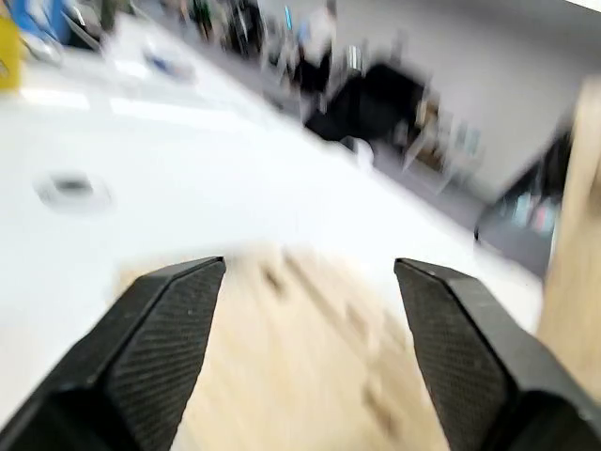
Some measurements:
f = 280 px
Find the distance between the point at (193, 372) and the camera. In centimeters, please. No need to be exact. The range from the camera to the point at (193, 372) is 8 cm.
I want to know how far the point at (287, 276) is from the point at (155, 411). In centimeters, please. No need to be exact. The real-world distance between the point at (287, 276) and the point at (155, 411) is approximately 23 cm.
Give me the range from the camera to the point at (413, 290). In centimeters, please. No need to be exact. The z-distance from the camera to the point at (413, 290) is 8 cm.
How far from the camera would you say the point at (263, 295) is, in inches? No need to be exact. The estimated depth of the point at (263, 295) from the camera is 10 in.
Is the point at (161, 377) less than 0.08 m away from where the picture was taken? yes
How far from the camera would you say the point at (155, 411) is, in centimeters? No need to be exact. The estimated depth of the point at (155, 411) from the camera is 6 cm.
